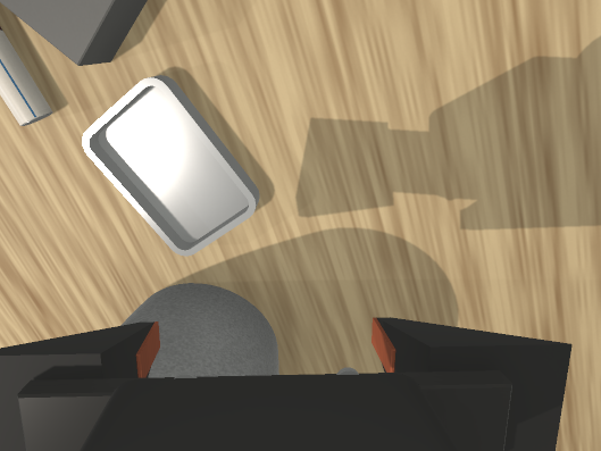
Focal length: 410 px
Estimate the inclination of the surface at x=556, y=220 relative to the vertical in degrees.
90

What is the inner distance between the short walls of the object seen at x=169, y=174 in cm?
6.4

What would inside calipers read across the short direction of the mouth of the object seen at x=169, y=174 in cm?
4.2

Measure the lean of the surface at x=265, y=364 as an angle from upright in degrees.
5

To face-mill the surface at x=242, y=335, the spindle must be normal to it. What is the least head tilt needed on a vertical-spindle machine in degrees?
84

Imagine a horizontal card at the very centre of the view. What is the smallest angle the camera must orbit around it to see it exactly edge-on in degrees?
65

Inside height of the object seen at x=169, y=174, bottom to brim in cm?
0.8

